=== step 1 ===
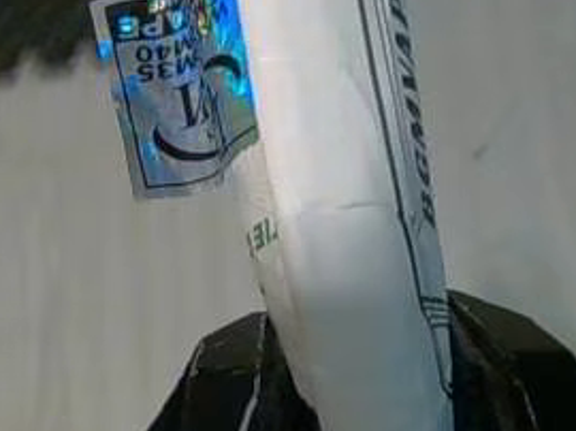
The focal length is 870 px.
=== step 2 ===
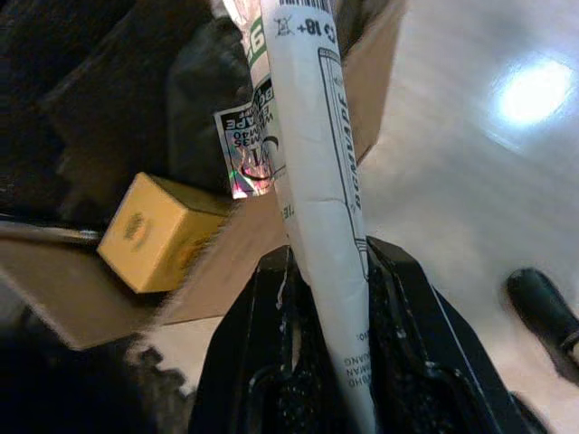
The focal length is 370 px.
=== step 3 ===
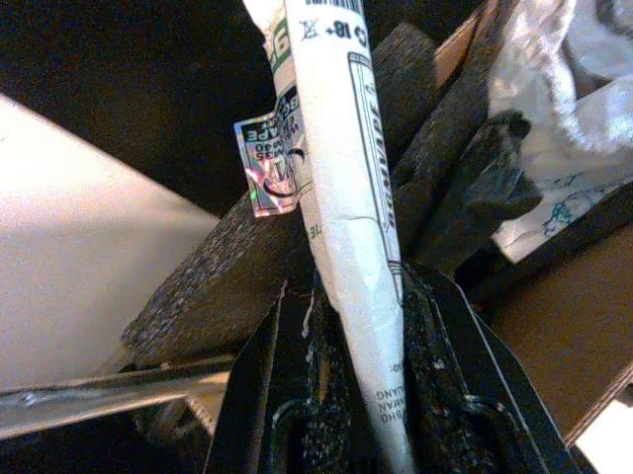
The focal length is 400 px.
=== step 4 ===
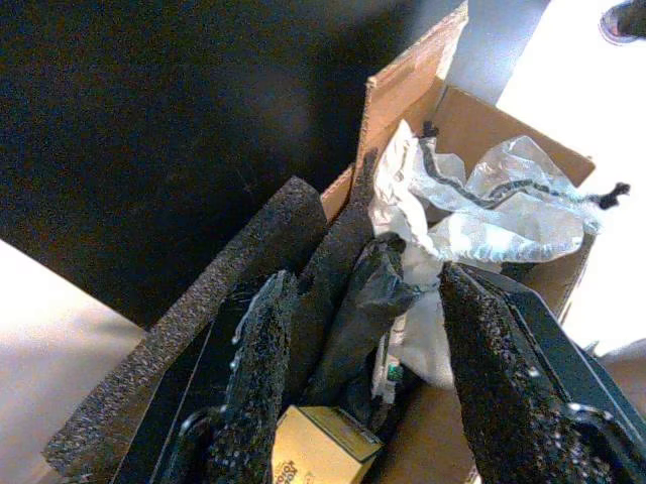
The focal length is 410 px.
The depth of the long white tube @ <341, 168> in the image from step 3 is six centimetres.
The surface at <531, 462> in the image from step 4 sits six centimetres from the camera.
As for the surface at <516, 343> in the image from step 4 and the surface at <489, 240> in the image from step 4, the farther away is the surface at <489, 240> in the image from step 4.
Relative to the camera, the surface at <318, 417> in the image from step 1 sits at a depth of seven centimetres.
